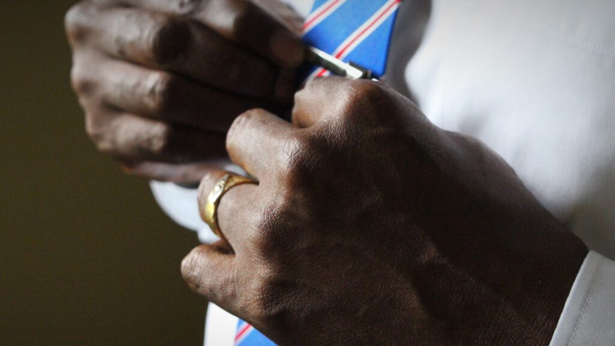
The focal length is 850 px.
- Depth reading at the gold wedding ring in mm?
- 274 millimetres
